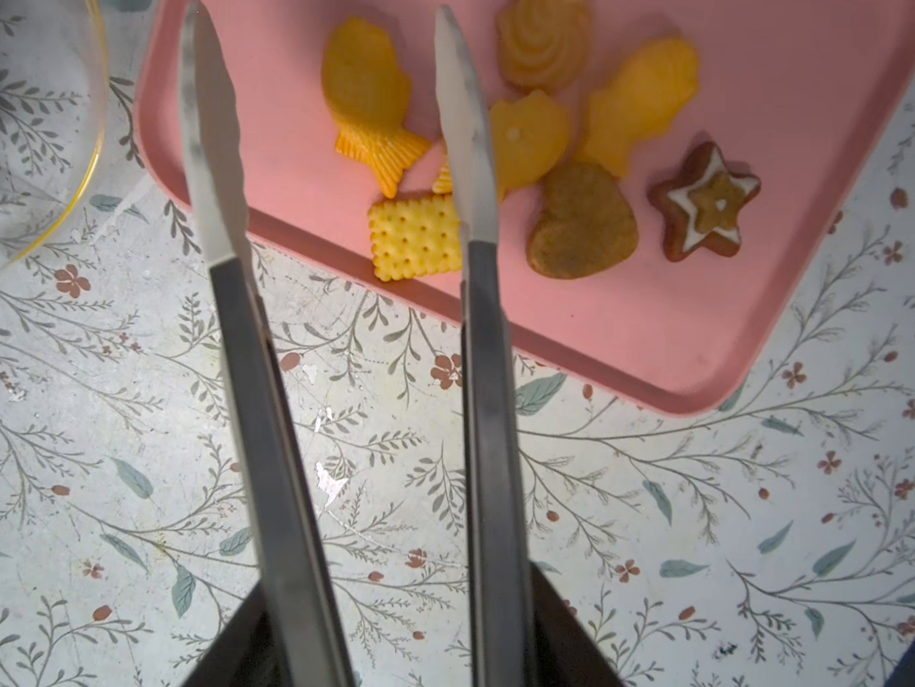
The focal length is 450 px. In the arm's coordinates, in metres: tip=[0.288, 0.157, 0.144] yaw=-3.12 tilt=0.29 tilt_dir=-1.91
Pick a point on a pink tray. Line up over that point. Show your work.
Pink tray: at (806, 20)
Where the gripper would land: (385, 386)
Offset right in the picture ≈ 0.192 m
Offset up in the picture ≈ 0.159 m
Picture right, in the arm's axes = (cos(yaw), sin(yaw)) = (cos(-3.12), sin(-3.12)) = (-1.000, -0.022)
Picture up, in the arm's axes = (-sin(yaw), cos(yaw)) = (0.022, -1.000)
Move = offset right × picture right + offset up × picture up = 0.192 × (-1.000, -0.022) + 0.159 × (0.022, -1.000) = (-0.189, -0.163) m
New position = tip + move = (0.288, 0.157) + (-0.189, -0.163) = (0.099, -0.006) m
Distance to move = √((-0.189)² + (-0.163)²) = 0.250 m
Already lined up (within 0.02 m)? 0.250 ≥ 0.02, so no
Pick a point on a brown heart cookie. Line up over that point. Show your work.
Brown heart cookie: at (585, 235)
Where the gripper would land: (385, 386)
Offset right in the picture ≈ 0.091 m
Offset up in the picture ≈ 0.069 m
Picture right, in the arm's axes = (cos(yaw), sin(yaw)) = (cos(-3.12), sin(-3.12)) = (-1.000, -0.022)
Picture up, in the arm's axes = (-sin(yaw), cos(yaw)) = (0.022, -1.000)
Move = offset right × picture right + offset up × picture up = 0.091 × (-1.000, -0.022) + 0.069 × (0.022, -1.000) = (-0.089, -0.071) m
New position = tip + move = (0.288, 0.157) + (-0.089, -0.071) = (0.199, 0.086) m
Distance to move = √((-0.089)² + (-0.071)²) = 0.114 m
Already lined up (within 0.02 m)? 0.114 ≥ 0.02, so no
